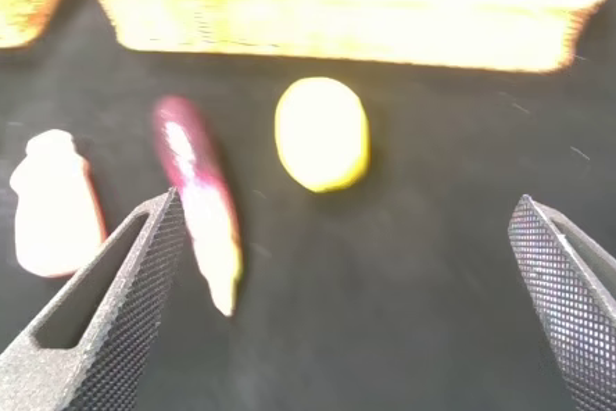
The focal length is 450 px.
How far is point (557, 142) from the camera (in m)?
0.330
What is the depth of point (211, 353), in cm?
29.6
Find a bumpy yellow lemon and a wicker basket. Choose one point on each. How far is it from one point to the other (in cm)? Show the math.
Bumpy yellow lemon: at (321, 114), depth ≈ 30.6 cm
Wicker basket: at (480, 22), depth ≈ 33.6 cm
Gap across the image ≈ 14.3 cm
Depth gap = 33.6 - 30.6 = 3.0 cm
Straight-line distance = √(gap across the image² + depth gap²) = √(14.3² + 3.0²) = 14.6 cm
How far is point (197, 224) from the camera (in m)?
0.305
